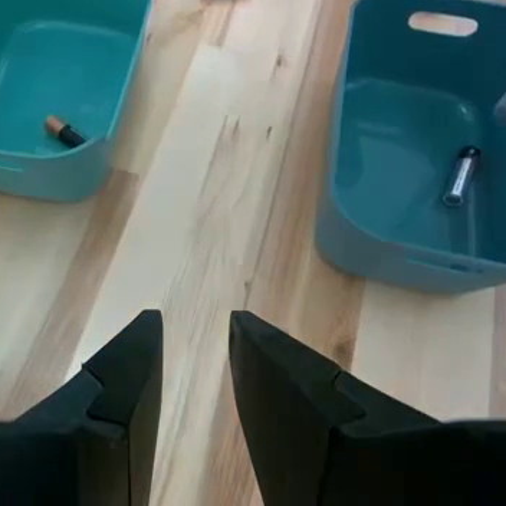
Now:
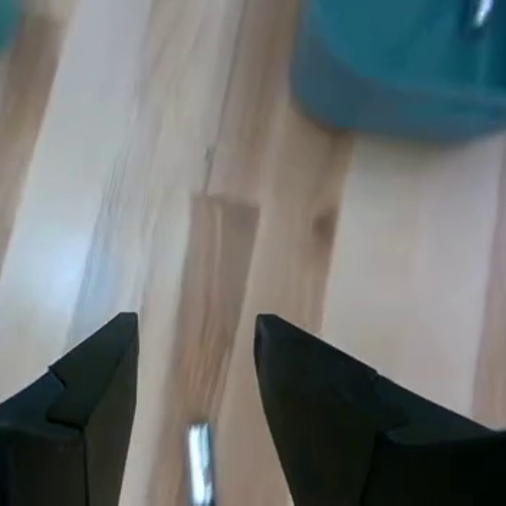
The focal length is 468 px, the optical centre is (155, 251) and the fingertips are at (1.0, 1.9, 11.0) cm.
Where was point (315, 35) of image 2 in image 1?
[332, 201]
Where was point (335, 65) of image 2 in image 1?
[347, 227]
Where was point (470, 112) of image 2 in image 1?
[458, 269]
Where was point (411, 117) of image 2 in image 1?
[410, 269]
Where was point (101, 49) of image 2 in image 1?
[167, 198]
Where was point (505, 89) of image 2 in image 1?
[491, 254]
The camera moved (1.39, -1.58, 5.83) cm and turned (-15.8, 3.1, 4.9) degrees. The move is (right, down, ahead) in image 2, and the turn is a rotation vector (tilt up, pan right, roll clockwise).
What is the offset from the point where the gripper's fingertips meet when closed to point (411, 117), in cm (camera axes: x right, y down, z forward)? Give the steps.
In image 1: (410, 269)
Lens distortion: small
Corrected for the turn = (410, 269) rotated by (15.8, -3.1, -4.9) degrees = (381, 118)
Shift in x = 381 - 411 = -30 px
Pixels from centre = 381 - 155 = 226 px
Depth = (focal length * move right - pixels from centre * move ahead) / shift = (468 * 1.39 - 226 * 5.83) / (-30) = (650.52 - 1317.58) / (-30) = -667.06 / (-30) = 22.2 cm
Right of the camera ~ 12.3 cm
Down from the camera ~ -6.5 cm
From the fingertips = (right, down, depth) - fingertips = (12.3, -6.5, 22.2) - (1.0, 1.9, 11.0) = (11.3, -8.4, 11.2) cm
Between the fingers? no
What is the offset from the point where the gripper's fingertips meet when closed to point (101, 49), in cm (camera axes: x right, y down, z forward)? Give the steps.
In image 1: (167, 198)
Lens distortion: small
Corrected for the turn = (167, 198) rotated by (15.8, -3.1, -4.9) degrees = (131, 60)
Shift in x = 131 - 101 = 30 px
Pixels from centre = 131 - 155 = -24 px
Depth = (focal length * move right - pixels from centre * move ahead) / shift = (468 * 1.39 - (-24) * 5.83) / 30 = (650.52 - (-139.92)) / 30 = 790.44 / 30 = 26.3 cm
Right of the camera = (x - centre x) * depth / focal length = (101 - 155) * 26.3 / 468 = -3.0 cm
Down from the camera = (y - centre y) * depth / focal length = (49 - 251) * 26.3 / 468 = -11.4 cm
From the fingertips = (right, down, depth) - fingertips = (-3.0, -11.4, 26.3) - (1.0, 1.9, 11.0) = (-4.0, -13.3, 15.3) cm
Between the fingers? no
